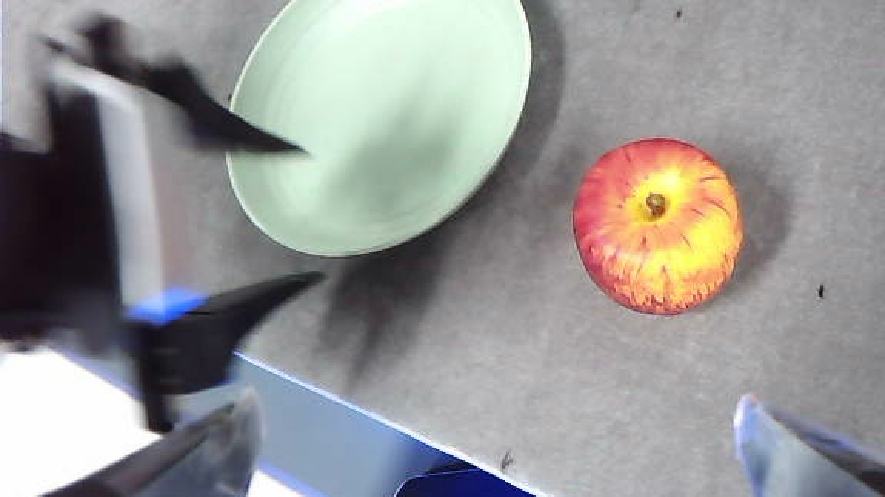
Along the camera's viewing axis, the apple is 11 inches out.
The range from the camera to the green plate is 17 inches.
